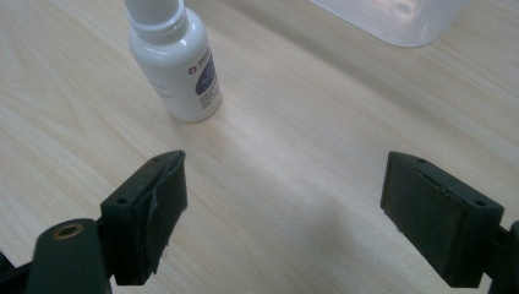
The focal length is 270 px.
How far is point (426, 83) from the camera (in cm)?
15.0
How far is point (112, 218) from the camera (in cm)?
6.2
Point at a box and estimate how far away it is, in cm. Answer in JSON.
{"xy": [397, 21], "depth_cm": 16.3}
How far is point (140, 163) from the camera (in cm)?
13.5
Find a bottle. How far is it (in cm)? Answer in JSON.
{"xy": [180, 58], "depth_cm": 10.1}
